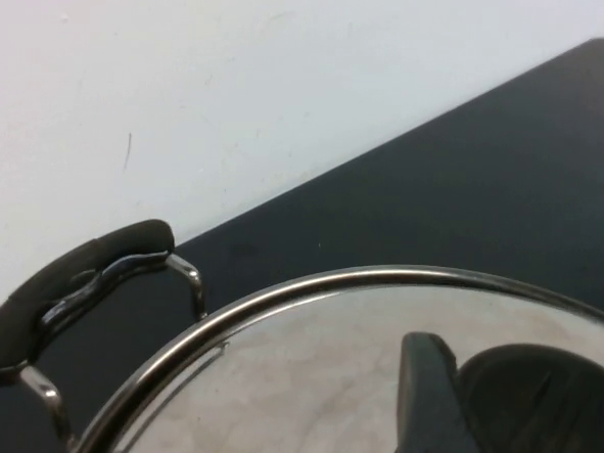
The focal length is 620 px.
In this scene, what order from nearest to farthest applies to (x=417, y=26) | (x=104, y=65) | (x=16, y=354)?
(x=16, y=354), (x=104, y=65), (x=417, y=26)

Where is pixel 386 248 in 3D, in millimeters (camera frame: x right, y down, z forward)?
(63, 17, 463)

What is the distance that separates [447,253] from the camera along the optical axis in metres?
0.463

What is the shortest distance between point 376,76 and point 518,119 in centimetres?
19.4

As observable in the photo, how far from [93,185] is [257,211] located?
136 mm

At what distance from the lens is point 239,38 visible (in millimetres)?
427

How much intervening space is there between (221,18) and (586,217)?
1.069 ft

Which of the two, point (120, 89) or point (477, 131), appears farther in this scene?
point (477, 131)

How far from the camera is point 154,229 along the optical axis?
0.221m

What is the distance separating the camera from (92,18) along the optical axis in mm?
357

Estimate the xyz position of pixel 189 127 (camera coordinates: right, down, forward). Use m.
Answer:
(-0.079, -0.069, 0.435)

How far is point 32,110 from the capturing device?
14.21 inches

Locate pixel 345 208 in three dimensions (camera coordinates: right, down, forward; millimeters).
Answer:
(36, -15, 506)

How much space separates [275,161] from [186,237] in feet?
0.312

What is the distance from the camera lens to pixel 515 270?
0.450 m

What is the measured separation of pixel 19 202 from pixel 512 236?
351mm

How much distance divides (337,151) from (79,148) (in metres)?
0.234

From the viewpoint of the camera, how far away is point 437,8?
0.543 meters

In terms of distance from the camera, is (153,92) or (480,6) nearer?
(153,92)

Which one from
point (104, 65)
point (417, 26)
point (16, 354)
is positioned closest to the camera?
point (16, 354)

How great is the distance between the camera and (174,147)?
43.5cm

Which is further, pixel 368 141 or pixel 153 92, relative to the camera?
pixel 368 141

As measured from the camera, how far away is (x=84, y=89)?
1.228 feet
